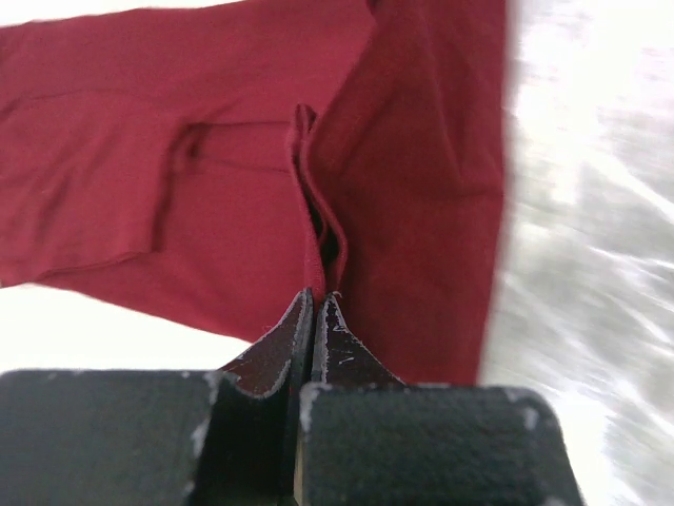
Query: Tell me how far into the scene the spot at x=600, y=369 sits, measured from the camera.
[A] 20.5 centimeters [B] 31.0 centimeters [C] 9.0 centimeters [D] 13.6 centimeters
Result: A
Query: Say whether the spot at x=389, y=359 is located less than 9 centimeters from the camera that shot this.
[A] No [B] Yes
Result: A
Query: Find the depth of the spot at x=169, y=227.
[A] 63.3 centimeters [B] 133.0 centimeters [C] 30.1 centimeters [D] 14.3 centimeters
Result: C
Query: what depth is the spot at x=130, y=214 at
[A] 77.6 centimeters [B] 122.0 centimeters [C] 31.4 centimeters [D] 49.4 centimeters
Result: C
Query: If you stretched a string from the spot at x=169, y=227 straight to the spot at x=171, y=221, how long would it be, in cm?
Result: 0.4 centimeters
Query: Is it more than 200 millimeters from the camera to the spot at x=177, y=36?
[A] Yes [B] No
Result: A
